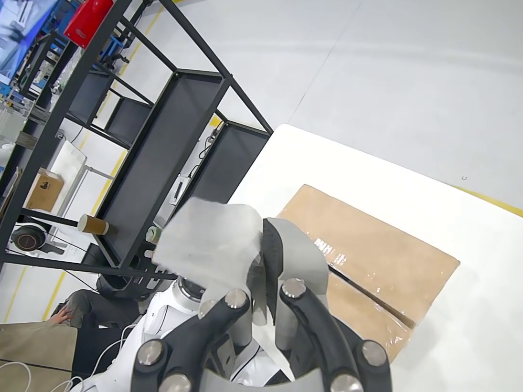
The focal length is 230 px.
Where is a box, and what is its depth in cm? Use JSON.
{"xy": [399, 270], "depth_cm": 36.1}
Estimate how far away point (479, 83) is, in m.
1.049
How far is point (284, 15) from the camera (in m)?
1.930
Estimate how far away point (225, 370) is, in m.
0.081
